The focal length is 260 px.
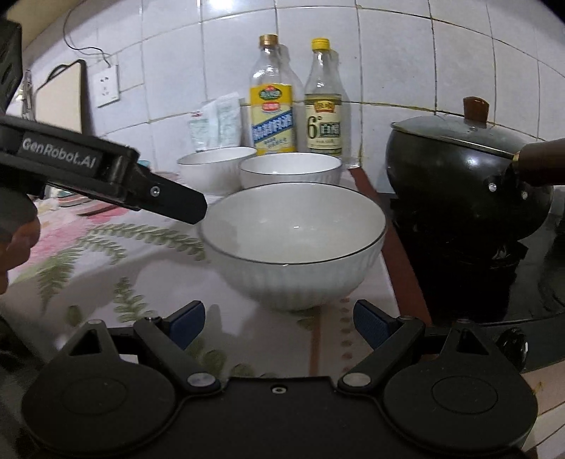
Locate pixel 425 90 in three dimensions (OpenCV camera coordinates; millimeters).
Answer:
(281, -296, 381)

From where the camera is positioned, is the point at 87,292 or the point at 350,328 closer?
the point at 350,328

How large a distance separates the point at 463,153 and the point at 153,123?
23.03 inches

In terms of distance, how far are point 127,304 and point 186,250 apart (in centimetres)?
8.5

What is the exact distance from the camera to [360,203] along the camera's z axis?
166 millimetres

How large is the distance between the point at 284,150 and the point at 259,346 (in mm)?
368

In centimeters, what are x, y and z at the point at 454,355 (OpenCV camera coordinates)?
(5.3, 3.3, 6.1)

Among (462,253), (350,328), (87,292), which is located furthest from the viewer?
(462,253)

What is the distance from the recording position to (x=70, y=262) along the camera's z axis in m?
0.242

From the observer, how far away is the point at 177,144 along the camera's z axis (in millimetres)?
521

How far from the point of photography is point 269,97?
0.391m

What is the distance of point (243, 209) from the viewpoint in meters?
0.183

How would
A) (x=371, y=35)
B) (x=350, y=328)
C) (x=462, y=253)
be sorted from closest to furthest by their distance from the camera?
(x=350, y=328) → (x=462, y=253) → (x=371, y=35)

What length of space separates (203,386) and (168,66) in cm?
59.7

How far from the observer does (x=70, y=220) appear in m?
0.368

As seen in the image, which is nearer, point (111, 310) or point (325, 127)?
point (111, 310)

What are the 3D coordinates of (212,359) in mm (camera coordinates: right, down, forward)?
(-39, 67, 141)

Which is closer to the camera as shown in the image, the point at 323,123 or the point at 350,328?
the point at 350,328

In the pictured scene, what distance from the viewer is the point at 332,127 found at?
1.319 ft

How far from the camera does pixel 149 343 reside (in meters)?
0.070

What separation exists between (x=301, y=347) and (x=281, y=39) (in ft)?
1.643

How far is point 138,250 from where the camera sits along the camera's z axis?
254 millimetres

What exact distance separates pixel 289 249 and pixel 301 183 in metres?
0.053
